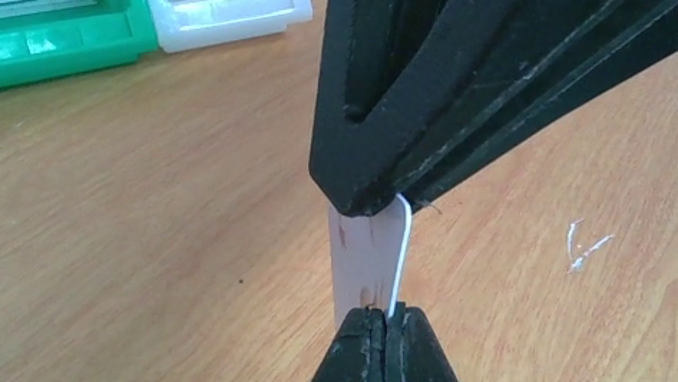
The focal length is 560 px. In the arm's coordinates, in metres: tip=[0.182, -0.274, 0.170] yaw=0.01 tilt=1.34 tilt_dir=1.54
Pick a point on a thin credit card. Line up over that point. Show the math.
Thin credit card: pixel (369, 246)
Spot straight below the gripper: (386, 341)
Error right in the picture ≈ -0.005 m
Error up in the picture ≈ 0.013 m
Picture right, in the arm's axes = (cos(yaw), sin(yaw)) = (cos(0.01), sin(0.01)) = (1.000, 0.010)
Picture up, in the arm's axes = (-sin(yaw), cos(yaw)) = (-0.010, 1.000)
Move = error right · picture right + error up · picture up = -0.005 · (1.000, 0.010) + 0.013 · (-0.010, 1.000) = (-0.005, 0.013) m
Goal = tip + move = (0.182, -0.274) + (-0.005, 0.013) = (0.177, -0.261) m
Distance to move = √((-0.005)² + 0.013²) = 0.014 m
Lined up to begin with (within 0.02 m)? 0.014 < 0.02, so yes
